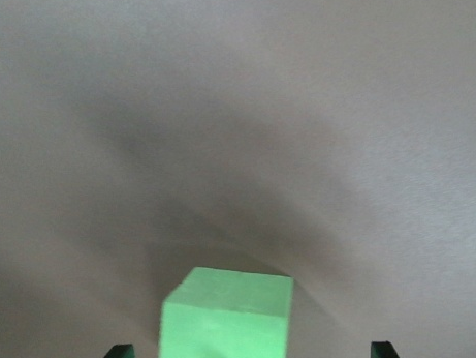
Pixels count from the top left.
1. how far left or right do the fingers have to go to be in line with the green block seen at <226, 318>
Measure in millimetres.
13 to the left
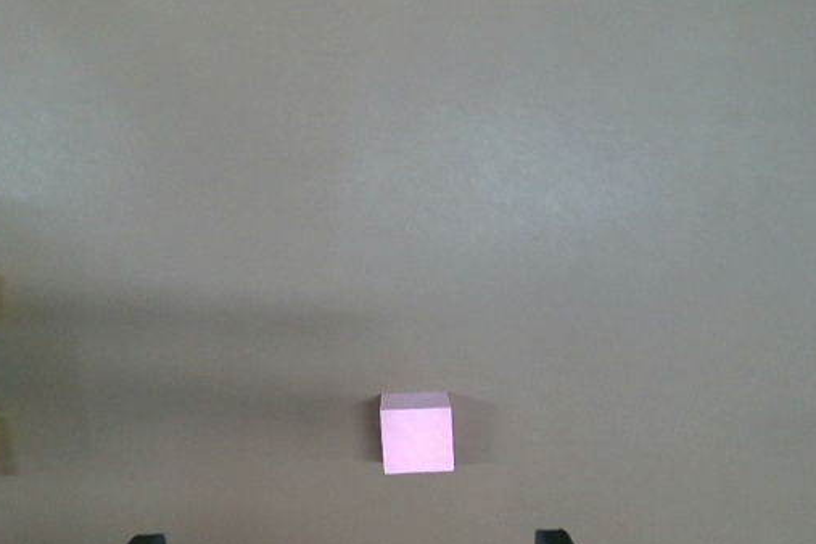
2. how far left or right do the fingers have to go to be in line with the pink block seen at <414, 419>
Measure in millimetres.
32 to the right
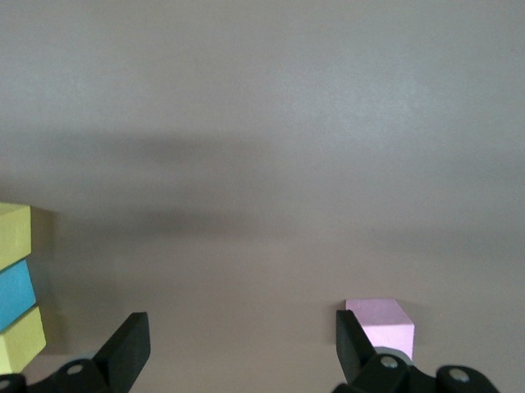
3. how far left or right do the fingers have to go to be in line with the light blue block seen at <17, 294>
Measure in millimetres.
288 to the left
